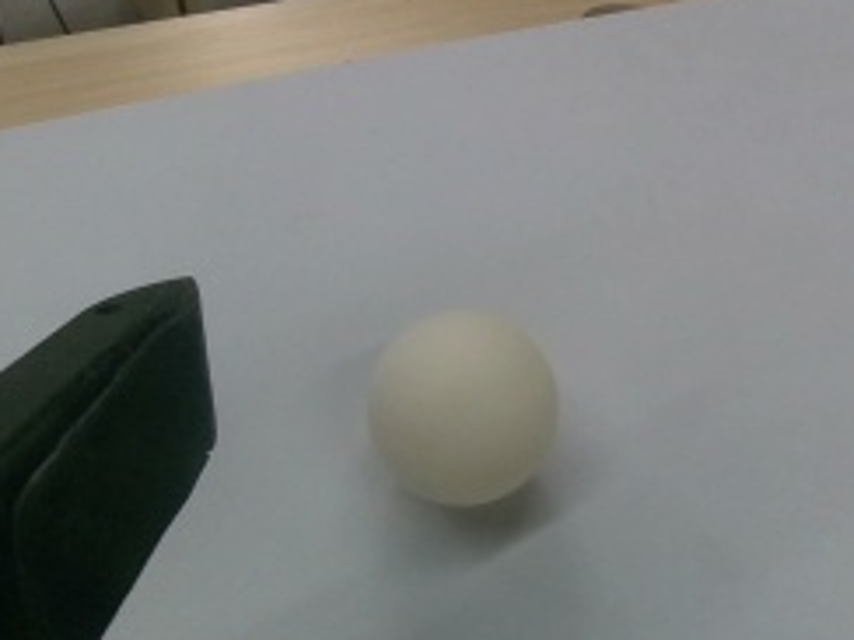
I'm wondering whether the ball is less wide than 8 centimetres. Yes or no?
yes
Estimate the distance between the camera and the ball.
14.5 centimetres
